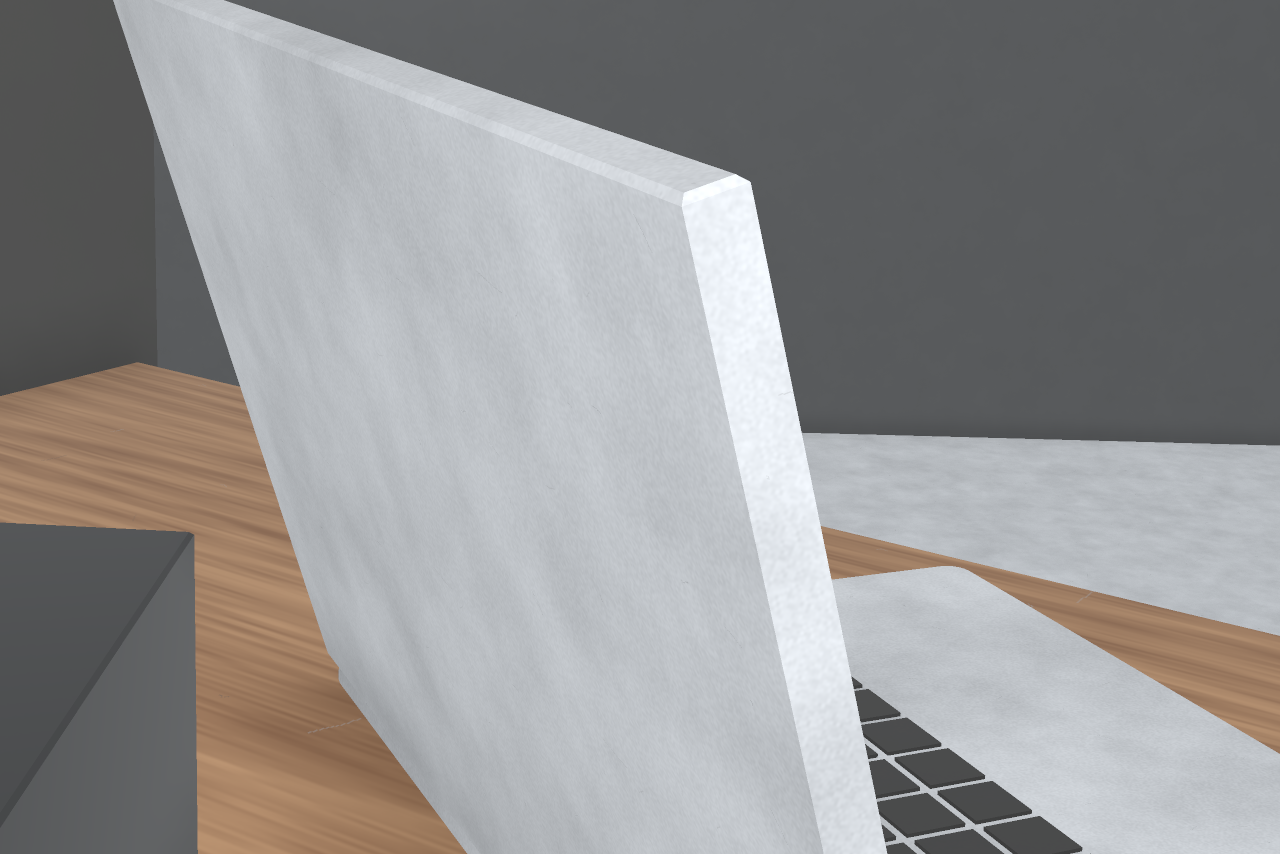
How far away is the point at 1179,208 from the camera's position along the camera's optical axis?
10.269 feet

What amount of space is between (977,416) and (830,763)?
303.3cm

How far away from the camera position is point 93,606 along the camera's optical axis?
354 millimetres

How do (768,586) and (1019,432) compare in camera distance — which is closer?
(768,586)

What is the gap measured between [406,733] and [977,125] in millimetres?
2728

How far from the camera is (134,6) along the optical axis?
434 mm

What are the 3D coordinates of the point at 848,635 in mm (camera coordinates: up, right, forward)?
(-60, 60, 552)

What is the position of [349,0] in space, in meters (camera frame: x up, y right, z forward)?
(0.653, -0.445, 2.917)

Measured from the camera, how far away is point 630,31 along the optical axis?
296.8 centimetres

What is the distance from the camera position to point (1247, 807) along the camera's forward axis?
1.509 ft

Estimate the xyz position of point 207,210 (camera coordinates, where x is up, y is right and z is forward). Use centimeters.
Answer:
(5.1, -10.1, 44.4)

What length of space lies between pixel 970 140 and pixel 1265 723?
8.567ft

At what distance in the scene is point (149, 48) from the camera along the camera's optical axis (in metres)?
0.436

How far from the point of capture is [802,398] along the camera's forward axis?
124.55 inches

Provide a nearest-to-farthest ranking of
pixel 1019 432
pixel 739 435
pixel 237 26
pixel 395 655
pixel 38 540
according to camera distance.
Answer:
1. pixel 739 435
2. pixel 237 26
3. pixel 38 540
4. pixel 395 655
5. pixel 1019 432

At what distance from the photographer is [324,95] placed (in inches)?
11.99

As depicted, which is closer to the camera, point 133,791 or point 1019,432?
point 133,791

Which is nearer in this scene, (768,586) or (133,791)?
(768,586)

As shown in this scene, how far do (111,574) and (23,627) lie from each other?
0.097 feet

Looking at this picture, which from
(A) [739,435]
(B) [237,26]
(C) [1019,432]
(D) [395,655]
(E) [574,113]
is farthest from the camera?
(C) [1019,432]

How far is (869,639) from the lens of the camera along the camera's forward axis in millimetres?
550

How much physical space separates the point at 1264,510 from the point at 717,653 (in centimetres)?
284.2
